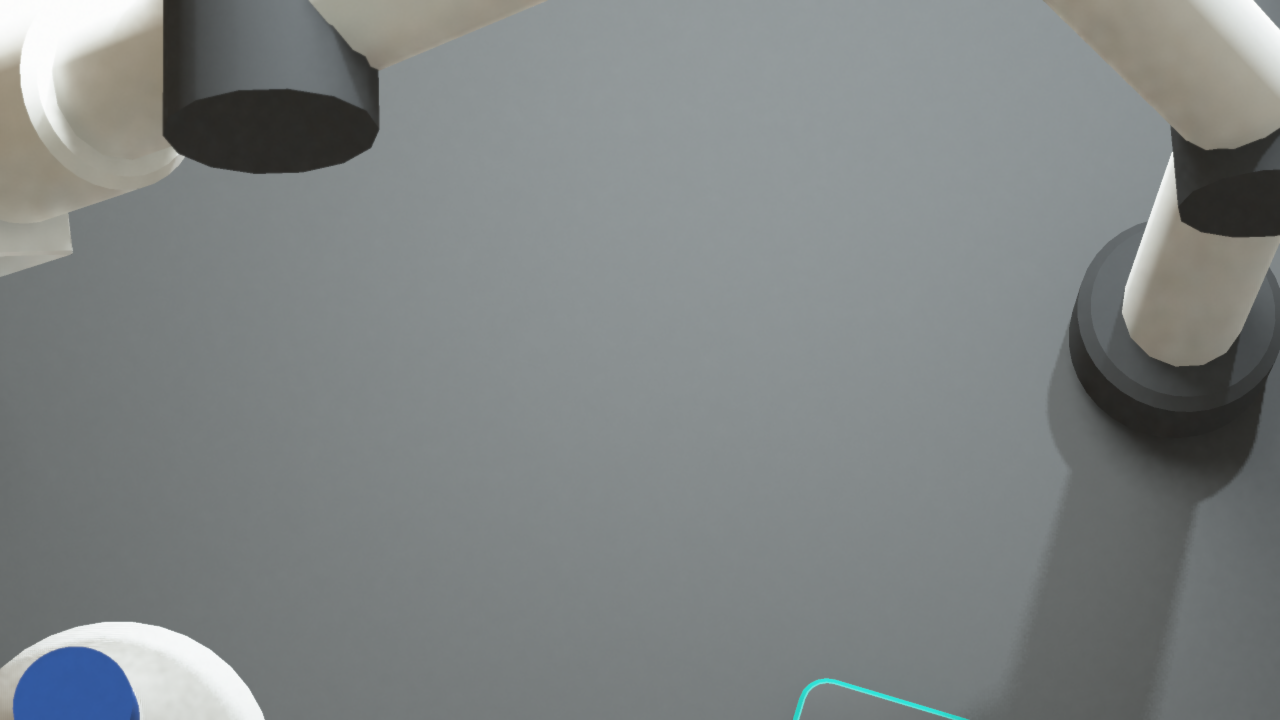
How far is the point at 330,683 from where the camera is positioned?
1.287 m

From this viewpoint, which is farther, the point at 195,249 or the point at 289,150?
the point at 195,249

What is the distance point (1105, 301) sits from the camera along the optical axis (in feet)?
4.256

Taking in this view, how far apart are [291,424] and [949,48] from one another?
26.9 centimetres

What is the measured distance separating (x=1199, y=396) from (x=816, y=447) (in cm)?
13.1

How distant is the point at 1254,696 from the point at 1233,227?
0.680 ft

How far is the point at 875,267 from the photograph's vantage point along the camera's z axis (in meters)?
1.339

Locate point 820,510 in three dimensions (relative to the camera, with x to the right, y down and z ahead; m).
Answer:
(0.061, 0.051, 1.308)

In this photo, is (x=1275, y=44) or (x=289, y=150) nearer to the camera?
(x=289, y=150)

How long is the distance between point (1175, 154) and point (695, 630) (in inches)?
10.21

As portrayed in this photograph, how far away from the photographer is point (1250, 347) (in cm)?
129.2

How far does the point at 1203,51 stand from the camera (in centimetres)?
105.9

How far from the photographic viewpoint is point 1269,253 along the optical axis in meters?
1.207

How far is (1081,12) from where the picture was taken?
1.024 metres

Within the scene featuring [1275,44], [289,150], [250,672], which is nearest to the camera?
[289,150]

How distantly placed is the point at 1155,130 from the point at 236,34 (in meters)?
0.505

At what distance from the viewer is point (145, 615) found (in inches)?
50.95

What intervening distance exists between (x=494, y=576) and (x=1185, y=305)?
0.249m

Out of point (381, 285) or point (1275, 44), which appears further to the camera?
point (381, 285)

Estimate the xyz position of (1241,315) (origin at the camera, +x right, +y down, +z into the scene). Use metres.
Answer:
(0.196, -0.015, 1.257)

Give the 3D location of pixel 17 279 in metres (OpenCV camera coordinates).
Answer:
(-0.216, -0.028, 1.335)

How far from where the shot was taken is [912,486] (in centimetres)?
131.1

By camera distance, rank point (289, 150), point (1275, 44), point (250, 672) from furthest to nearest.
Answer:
point (250, 672)
point (1275, 44)
point (289, 150)
